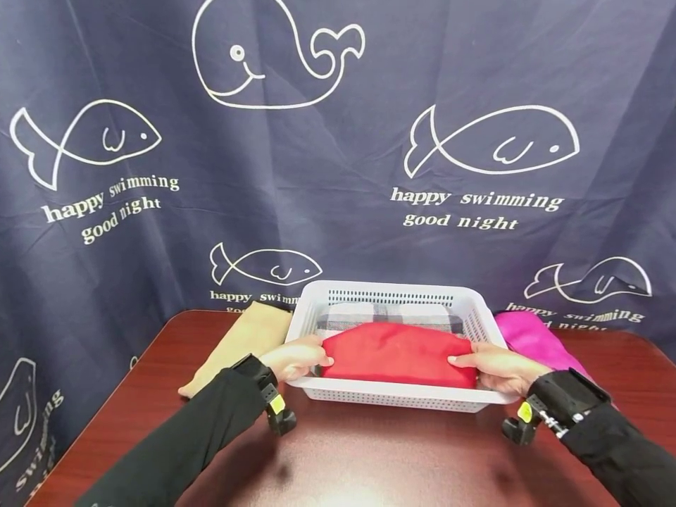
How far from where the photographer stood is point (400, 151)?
489 mm

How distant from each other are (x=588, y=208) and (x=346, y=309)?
0.43m

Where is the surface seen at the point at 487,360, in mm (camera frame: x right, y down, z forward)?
(201, 160, 446)

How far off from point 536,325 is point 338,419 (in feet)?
1.39

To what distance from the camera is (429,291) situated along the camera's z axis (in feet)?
2.28

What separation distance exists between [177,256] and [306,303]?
29.9 centimetres

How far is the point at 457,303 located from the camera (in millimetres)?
662

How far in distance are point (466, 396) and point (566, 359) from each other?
0.796 feet

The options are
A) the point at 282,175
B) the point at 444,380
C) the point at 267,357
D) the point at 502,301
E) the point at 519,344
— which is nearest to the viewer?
the point at 267,357

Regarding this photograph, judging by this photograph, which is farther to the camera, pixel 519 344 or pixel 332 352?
pixel 519 344

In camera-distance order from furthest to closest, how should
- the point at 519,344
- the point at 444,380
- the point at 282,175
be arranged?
the point at 519,344
the point at 282,175
the point at 444,380

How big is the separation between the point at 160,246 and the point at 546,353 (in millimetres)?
762

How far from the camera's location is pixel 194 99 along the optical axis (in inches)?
19.16

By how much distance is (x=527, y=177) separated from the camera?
497 mm

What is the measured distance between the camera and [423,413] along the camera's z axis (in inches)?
21.44

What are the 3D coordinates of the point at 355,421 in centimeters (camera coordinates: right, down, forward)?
(2.8, 29.8, 52.6)

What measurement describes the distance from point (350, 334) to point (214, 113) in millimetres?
435

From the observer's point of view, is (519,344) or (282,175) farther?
(519,344)

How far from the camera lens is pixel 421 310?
62.5cm

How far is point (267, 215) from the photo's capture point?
1.934 ft

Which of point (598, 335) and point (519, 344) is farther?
point (598, 335)

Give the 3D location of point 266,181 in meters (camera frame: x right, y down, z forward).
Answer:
(-0.122, -0.135, 0.552)

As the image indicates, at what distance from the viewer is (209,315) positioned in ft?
2.64
